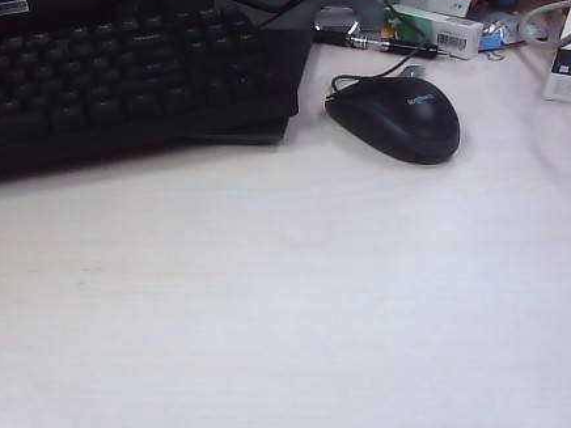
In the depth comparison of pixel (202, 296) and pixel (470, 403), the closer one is pixel (470, 403).
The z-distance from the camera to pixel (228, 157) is 41.1 cm.
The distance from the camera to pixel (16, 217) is 35.7 cm.
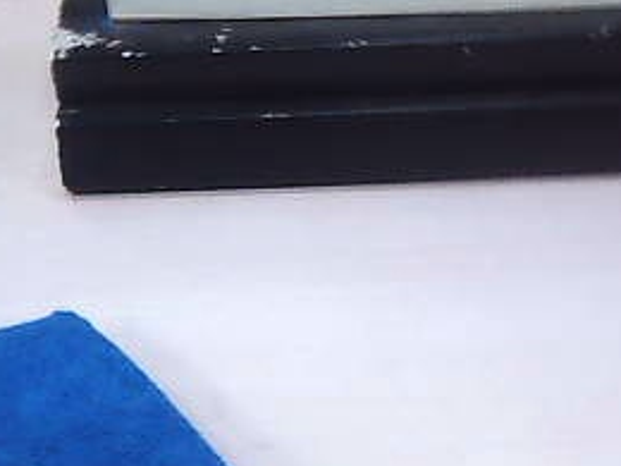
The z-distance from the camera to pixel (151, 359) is 30.7 cm.
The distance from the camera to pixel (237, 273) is 34.0 cm.
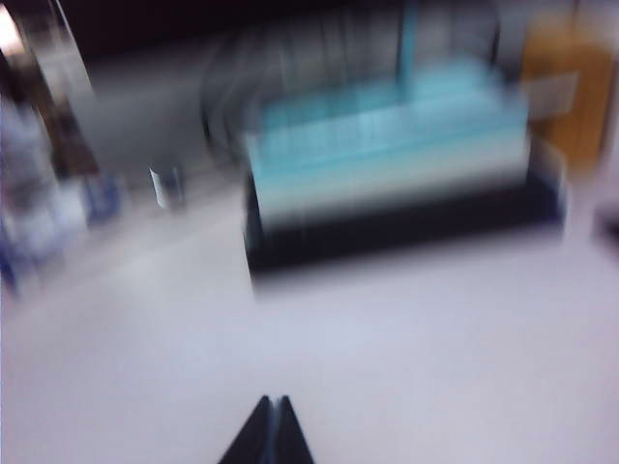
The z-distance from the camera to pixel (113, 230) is 60.5 cm.
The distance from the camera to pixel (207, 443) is 29.6 cm.
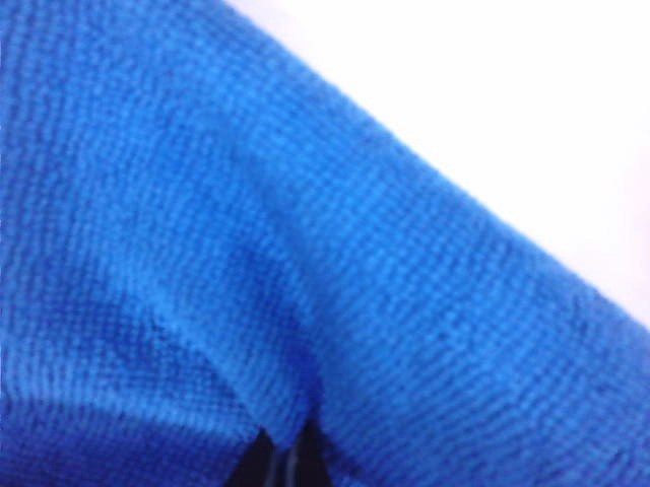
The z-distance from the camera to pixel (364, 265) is 8.3 cm.
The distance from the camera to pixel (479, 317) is 8.1 cm.
